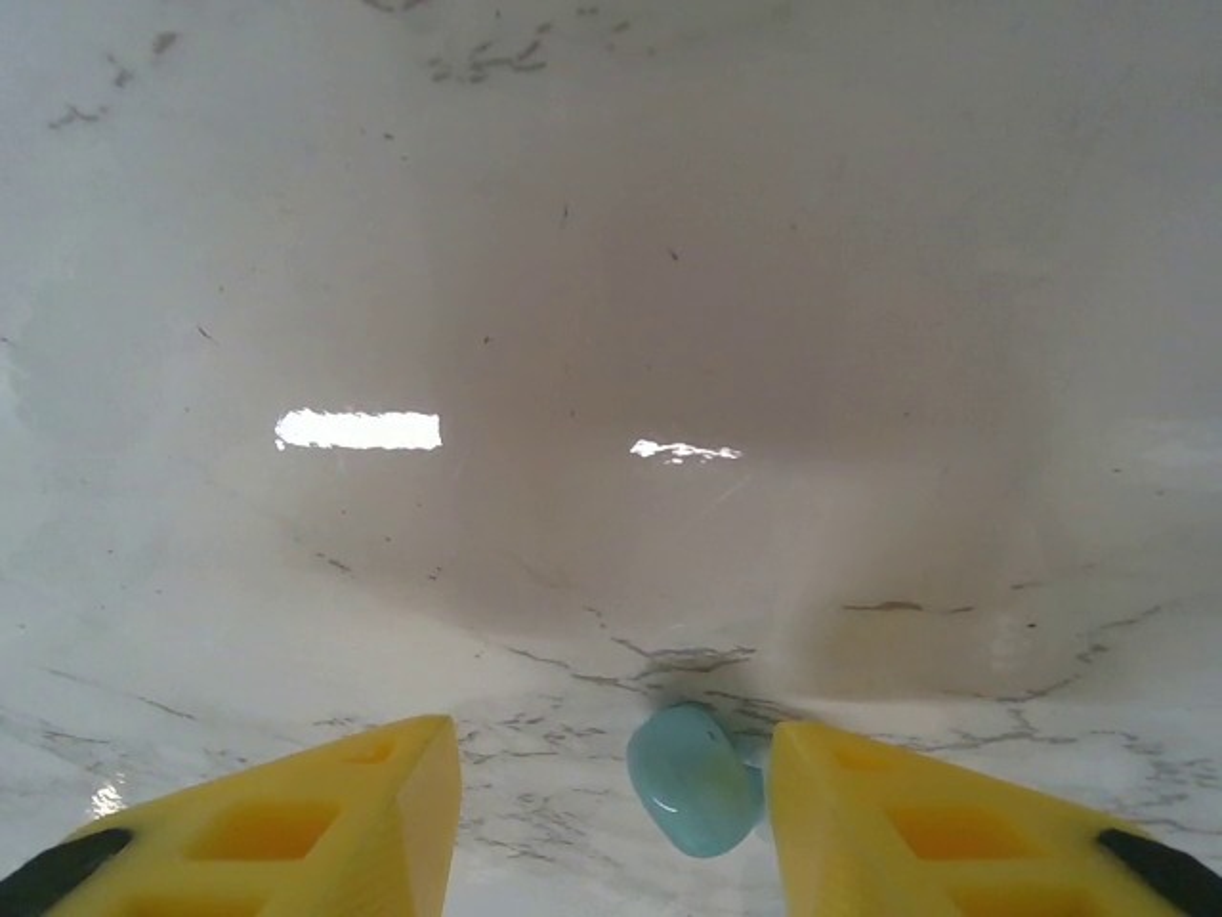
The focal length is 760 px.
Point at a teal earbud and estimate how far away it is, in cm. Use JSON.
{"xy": [692, 780], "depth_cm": 9.9}
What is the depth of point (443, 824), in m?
0.087
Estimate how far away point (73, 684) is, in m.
0.127
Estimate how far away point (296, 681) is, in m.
0.115
